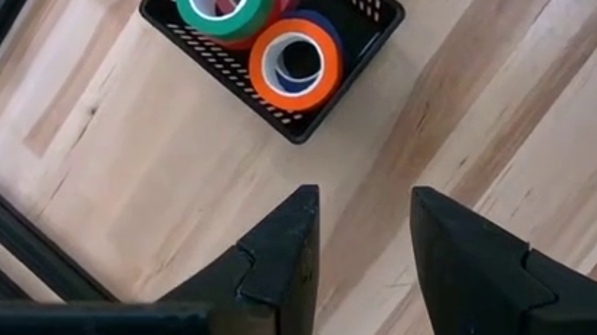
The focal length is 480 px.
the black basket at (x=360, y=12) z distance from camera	35cm
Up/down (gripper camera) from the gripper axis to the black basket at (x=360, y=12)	up
